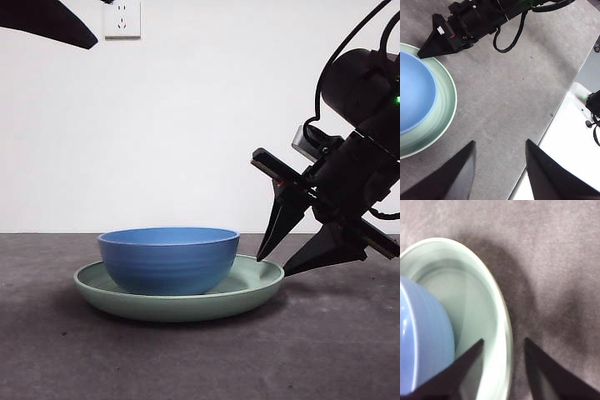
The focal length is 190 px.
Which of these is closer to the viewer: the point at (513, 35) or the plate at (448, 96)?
the plate at (448, 96)

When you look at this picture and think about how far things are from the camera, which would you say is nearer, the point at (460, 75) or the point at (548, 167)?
the point at (548, 167)

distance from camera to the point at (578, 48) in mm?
about 601 millimeters

